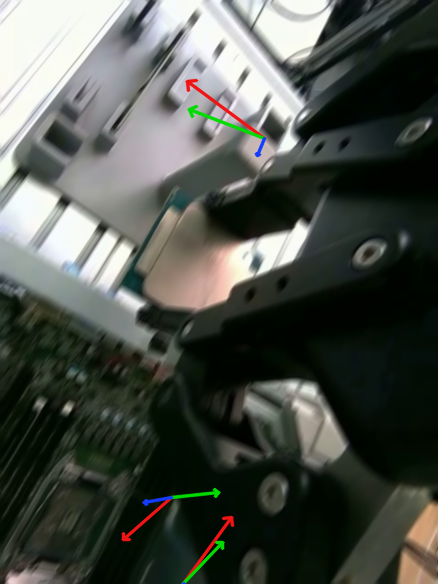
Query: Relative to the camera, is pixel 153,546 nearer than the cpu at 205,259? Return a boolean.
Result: False
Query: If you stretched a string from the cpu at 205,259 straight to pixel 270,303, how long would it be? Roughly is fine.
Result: About 0.07 meters.
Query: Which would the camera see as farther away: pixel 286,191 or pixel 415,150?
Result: Pixel 286,191.
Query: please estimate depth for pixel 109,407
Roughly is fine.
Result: About 0.33 meters.
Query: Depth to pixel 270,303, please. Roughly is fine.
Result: About 0.08 meters.
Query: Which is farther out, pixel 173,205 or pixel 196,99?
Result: Pixel 196,99.
